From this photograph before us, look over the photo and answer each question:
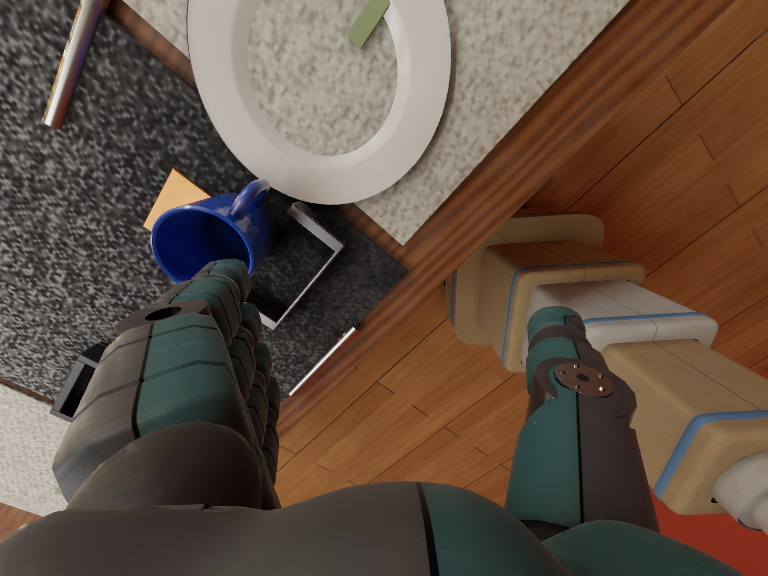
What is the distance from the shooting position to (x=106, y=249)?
352 mm

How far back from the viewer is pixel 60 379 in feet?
1.434

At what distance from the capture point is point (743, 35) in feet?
2.867

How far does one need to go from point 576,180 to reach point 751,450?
3.178ft

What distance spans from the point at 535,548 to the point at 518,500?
0.060 metres

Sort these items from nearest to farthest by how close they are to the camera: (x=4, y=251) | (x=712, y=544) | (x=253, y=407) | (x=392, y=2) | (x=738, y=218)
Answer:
(x=253, y=407) → (x=392, y=2) → (x=4, y=251) → (x=738, y=218) → (x=712, y=544)

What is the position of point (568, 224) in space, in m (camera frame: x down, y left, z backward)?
(-0.214, -0.622, -0.915)

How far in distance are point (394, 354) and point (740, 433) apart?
1.106 meters

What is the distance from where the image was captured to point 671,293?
1247mm

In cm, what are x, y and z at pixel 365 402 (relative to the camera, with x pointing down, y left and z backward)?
(63.2, 10.2, -149.7)

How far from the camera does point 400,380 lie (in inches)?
56.56

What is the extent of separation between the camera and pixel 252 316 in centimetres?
15.6

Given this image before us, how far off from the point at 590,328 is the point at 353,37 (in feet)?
1.954

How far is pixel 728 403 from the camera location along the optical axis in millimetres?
388

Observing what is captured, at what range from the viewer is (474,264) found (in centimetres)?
96.9

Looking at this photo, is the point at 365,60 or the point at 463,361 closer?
the point at 365,60

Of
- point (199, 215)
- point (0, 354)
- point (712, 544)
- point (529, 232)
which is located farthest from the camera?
point (712, 544)

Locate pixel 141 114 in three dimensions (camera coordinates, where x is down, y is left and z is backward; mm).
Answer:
(-187, 261, -292)

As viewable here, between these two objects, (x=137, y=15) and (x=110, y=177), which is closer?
(x=137, y=15)

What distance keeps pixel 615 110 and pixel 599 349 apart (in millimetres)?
424

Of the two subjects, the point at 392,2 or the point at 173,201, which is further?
the point at 173,201

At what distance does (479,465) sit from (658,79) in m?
2.031

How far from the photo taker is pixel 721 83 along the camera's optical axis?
0.925 metres
